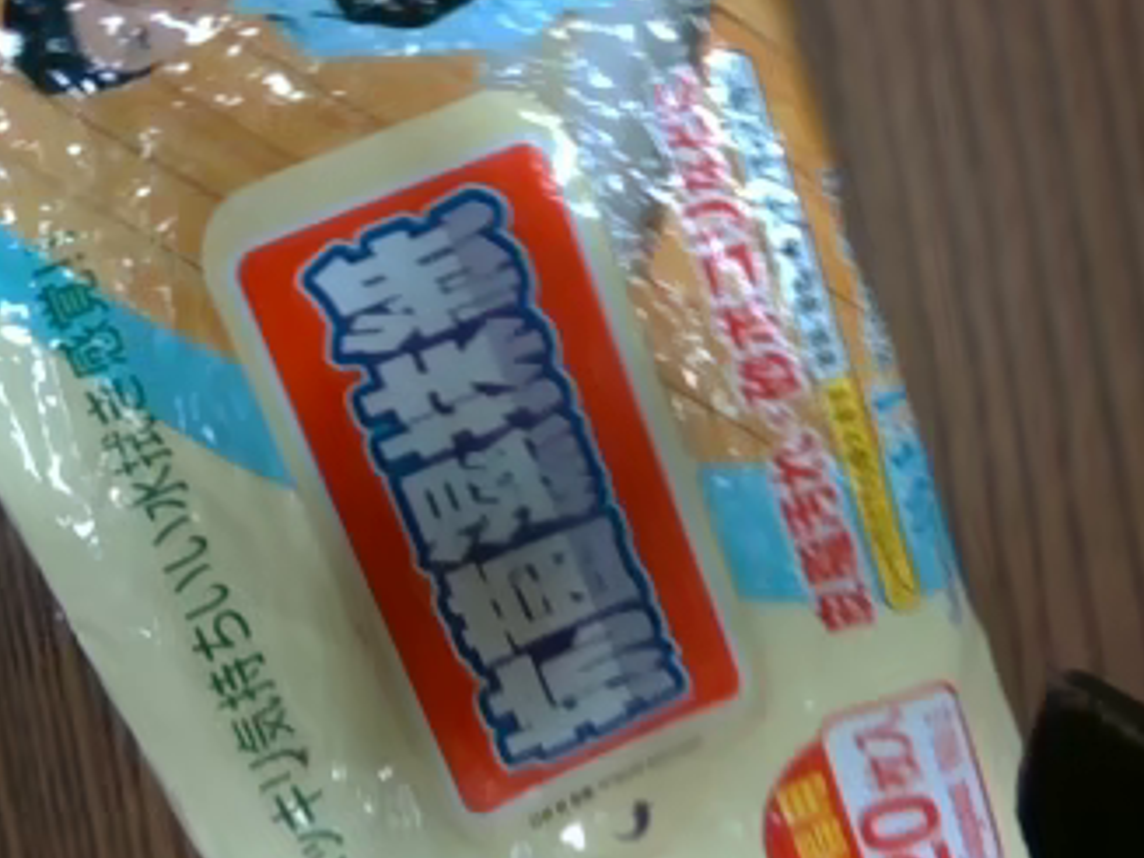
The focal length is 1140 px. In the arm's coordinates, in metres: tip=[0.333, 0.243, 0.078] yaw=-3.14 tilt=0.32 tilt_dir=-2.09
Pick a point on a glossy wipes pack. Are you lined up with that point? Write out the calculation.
Glossy wipes pack: pixel (414, 425)
Going straight down, the gripper lands at: (406, 513)
Error right in the picture ≈ 0.001 m
Error up in the picture ≈ 0.012 m
Picture right, in the arm's axes = (cos(yaw), sin(yaw)) = (cos(-3.14), sin(-3.14)) = (-1.000, -0.002)
Picture up, in the arm's axes = (-sin(yaw), cos(yaw)) = (0.002, -1.000)
Move = error right × picture right + error up × picture up = 0.001 × (-1.000, -0.002) + 0.012 × (0.002, -1.000) = (-0.001, -0.012) m
Target = tip + move = (0.333, 0.243) + (-0.001, -0.012) = (0.332, 0.231) m
Length of the move = √((-0.001)² + (-0.012)²) = 0.012 m
Lined up (within 0.02 m)? 0.012 < 0.02, so yes
